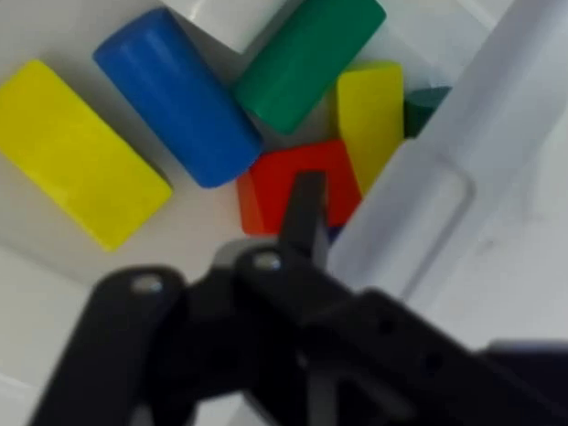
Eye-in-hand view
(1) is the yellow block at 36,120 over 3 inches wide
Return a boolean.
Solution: False
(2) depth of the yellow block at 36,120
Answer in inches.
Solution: 8.7 inches.
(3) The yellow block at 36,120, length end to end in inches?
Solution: 2.5 inches.
